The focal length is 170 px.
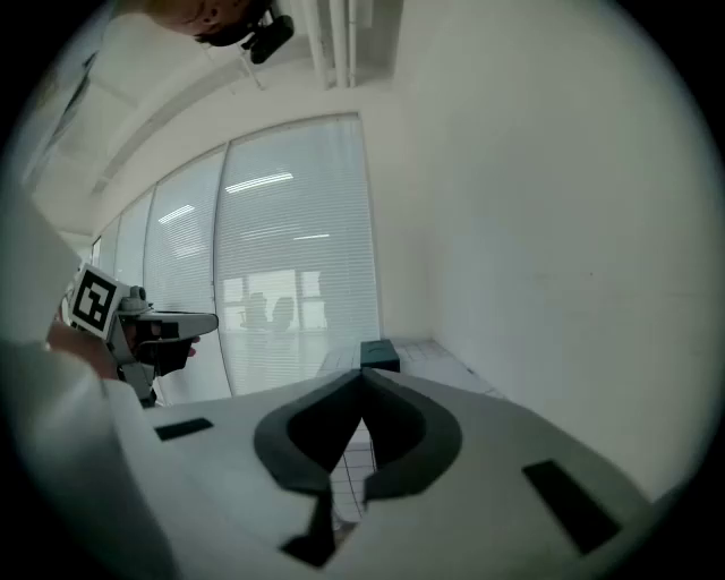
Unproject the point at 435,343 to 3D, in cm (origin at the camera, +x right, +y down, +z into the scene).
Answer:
(38.2, 29.7, 83.5)

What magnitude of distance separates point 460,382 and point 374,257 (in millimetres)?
703

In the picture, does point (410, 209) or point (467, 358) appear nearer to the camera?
point (467, 358)

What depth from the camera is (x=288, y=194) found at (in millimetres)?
934

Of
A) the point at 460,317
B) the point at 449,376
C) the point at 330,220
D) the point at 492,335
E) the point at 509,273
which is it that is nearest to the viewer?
the point at 509,273

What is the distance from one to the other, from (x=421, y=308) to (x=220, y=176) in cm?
168.7

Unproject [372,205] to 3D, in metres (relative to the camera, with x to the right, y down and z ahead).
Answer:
(0.053, -0.471, 0.926)

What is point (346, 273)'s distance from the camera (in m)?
0.936

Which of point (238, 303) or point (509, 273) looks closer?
point (509, 273)

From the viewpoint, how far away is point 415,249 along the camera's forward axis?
3.023 ft

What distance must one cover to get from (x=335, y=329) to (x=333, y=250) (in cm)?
43.6

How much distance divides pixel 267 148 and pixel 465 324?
1.606 meters

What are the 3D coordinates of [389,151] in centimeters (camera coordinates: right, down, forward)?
(16.9, -88.1, 92.7)

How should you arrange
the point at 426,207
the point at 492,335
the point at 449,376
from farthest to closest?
the point at 426,207
the point at 449,376
the point at 492,335

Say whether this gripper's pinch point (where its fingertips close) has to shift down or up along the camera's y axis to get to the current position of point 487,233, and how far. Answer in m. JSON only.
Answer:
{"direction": "up", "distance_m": 0.212}

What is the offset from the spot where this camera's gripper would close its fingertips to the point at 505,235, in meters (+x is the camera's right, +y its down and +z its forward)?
(0.383, -0.191, 0.256)

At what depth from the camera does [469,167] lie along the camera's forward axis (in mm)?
442

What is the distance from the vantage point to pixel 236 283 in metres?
0.920

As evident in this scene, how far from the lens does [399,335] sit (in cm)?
91.4

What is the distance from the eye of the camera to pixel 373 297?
0.933 m

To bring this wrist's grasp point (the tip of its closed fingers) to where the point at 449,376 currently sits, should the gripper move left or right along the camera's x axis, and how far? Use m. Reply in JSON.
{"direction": "right", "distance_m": 0.312}

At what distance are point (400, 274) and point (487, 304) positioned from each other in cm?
51.1

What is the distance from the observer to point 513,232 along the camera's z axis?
13.21 inches

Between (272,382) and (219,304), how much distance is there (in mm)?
606

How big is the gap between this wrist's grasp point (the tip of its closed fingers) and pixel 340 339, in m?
0.861

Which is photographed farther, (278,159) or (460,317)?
(278,159)

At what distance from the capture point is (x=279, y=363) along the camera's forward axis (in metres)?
0.915
